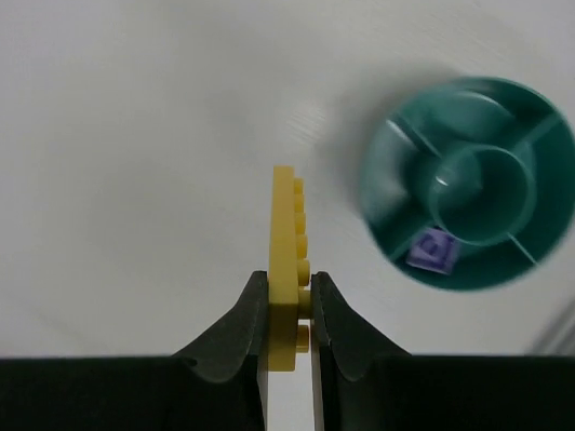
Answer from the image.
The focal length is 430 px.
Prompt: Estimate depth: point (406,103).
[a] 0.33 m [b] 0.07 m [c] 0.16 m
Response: a

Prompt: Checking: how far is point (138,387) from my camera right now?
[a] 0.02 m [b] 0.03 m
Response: b

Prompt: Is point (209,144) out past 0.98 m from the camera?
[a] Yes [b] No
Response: b

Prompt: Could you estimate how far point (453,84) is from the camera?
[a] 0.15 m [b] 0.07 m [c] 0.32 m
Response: c

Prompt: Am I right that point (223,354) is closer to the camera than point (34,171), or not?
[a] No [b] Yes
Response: b

